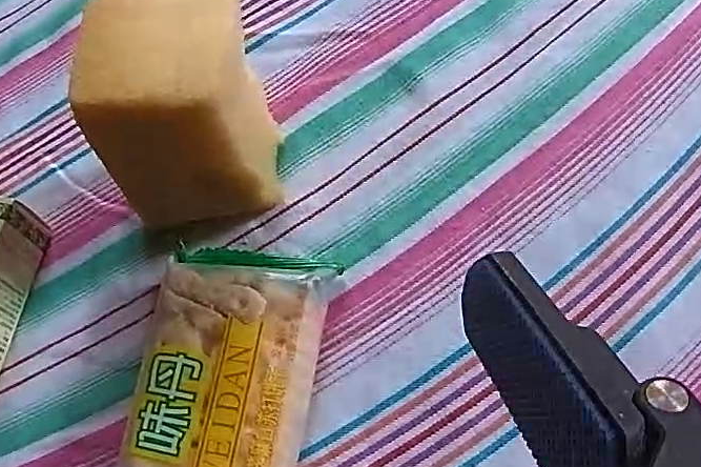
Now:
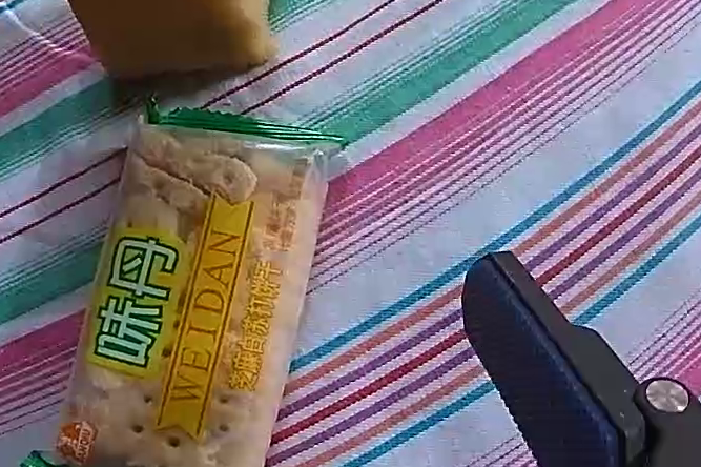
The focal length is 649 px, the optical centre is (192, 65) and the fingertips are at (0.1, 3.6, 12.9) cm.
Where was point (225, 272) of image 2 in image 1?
[241, 377]
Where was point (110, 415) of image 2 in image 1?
out of view
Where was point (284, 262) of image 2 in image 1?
[290, 369]
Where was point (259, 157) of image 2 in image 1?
[268, 284]
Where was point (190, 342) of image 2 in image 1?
[213, 434]
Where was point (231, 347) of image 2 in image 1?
[247, 437]
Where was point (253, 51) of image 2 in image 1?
[263, 198]
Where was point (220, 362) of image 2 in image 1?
[238, 450]
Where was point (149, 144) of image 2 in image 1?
[178, 279]
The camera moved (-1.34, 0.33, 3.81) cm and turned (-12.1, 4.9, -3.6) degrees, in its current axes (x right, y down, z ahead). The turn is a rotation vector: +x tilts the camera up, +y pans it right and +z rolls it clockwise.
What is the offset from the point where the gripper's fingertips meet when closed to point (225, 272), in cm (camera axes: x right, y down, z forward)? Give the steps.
In image 1: (241, 377)
Lens distortion: large, but it has little effect on this depth
Without the rotation = (241, 377) rotated by (12.1, -4.9, 3.6) degrees = (170, 222)
Parallax in x = 170 - 225 = -55 px
Pixels from centre = 170 - 192 = -22 px
Depth = (focal length × move right - pixels from centre × move ahead) / parallax = (649 × (-1.34) - (-22) × 3.81) / (-55) = (-869.66 - (-83.82)) / (-55) = -785.84 / (-55) = 14.3 cm
Right of the camera ≈ 0.8 cm
Down from the camera ≈ 4.7 cm
From the fingertips = (right, down, depth) - fingertips = (0.8, 4.7, 14.3) - (0.1, 3.6, 12.9) = (0.7, 1.1, 1.4) cm
Between the fingers? maybe
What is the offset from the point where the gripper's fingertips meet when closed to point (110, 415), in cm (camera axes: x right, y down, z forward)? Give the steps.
In image 1: out of view, so can't triangulate
Estimated depth ≈ 13.5 cm
Right of the camera ≈ -1.9 cm
Down from the camera ≈ 8.2 cm
From the fingertips = (right, down, depth) - fingertips = (-1.9, 8.2, 13.5) - (0.1, 3.6, 12.9) = (-2.0, 4.6, 0.6) cm
Between the fingers? no
